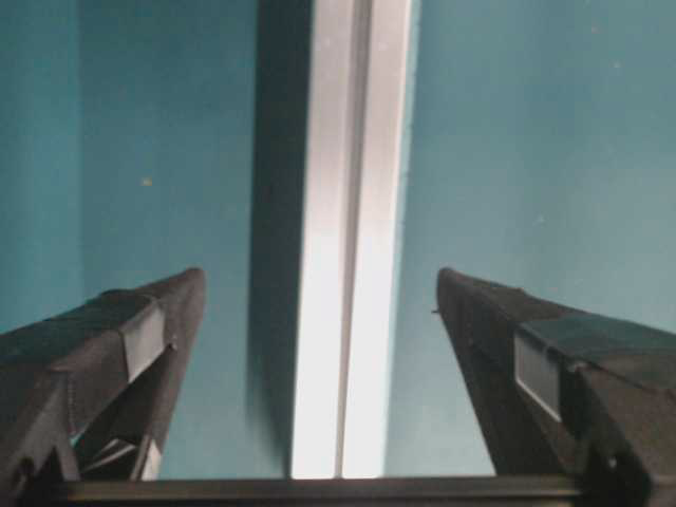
Question: Tell me the distance between the rail at (349, 265) and the point at (120, 181). Tell me briefly.
Answer: roughly 9.9 cm

Question: Could you check if the rail at (349, 265) is closer to the camera than 47 cm? True or false?
Answer: True

Question: Under 10 cm from the camera, the point at (548, 200)? True or false?
Answer: False

Question: How far does the camera sit from the point at (656, 231)? Tell me briefly.
Answer: I'd say 27.7 cm.

Question: Please report the distance between the lens and the point at (120, 181). Tell me briefly.
Answer: Somewhere near 27.2 cm.

Question: The point at (548, 200) from the point at (623, 110), distance? Tell me briefly.
Answer: Somewhere around 4.5 cm.

Question: What is the depth value of the point at (623, 110)? Tell me briefly.
Answer: Approximately 26.7 cm.

